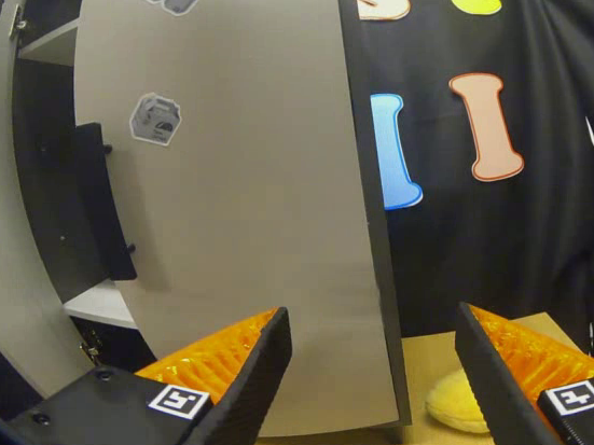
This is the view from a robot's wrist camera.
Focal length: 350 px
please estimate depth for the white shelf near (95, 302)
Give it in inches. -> 20.5 inches.
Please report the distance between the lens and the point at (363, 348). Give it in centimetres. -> 32.5 centimetres.
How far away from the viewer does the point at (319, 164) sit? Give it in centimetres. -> 26.8 centimetres.
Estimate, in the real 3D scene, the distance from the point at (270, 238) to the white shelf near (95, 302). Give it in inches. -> 17.4 inches.
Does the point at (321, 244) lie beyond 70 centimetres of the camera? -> No.
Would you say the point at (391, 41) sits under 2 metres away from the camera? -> Yes.
